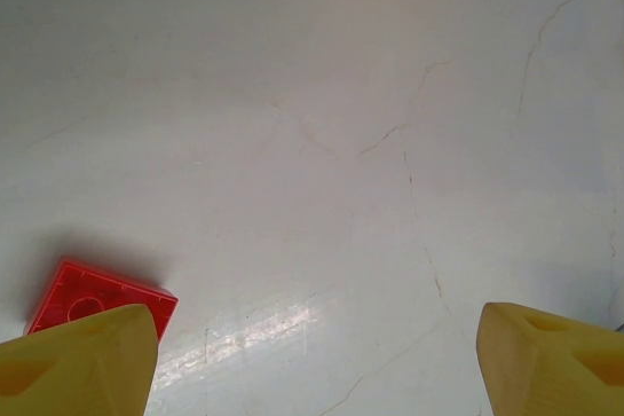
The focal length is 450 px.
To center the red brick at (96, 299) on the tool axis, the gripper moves 8.5 cm to the left and 5.3 cm down.
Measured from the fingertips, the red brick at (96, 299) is 11.8 cm away.
